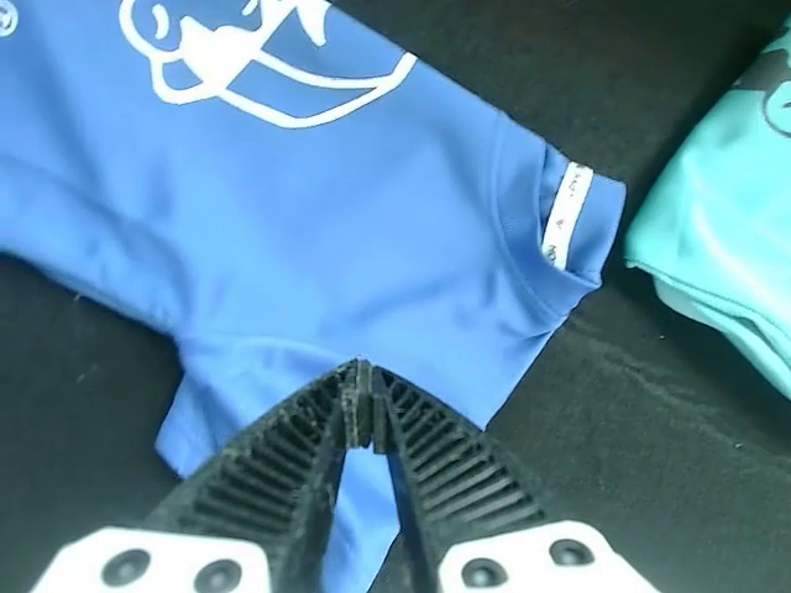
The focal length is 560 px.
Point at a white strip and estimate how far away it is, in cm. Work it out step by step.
Position in the image: (572, 192)
Endpoints: (551, 262), (580, 165)
Size in pixels = √((580 - 551)² + (262 - 165)²) = 101 px
Real size ≈ 4.4 cm
Distance = focal length · real size / size in pixels = 560 · 4.4 / 101 = 24.4 cm
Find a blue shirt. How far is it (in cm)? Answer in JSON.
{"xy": [251, 176], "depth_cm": 24.0}
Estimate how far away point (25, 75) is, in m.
0.228
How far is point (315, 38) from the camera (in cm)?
23.8
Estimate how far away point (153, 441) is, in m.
0.249
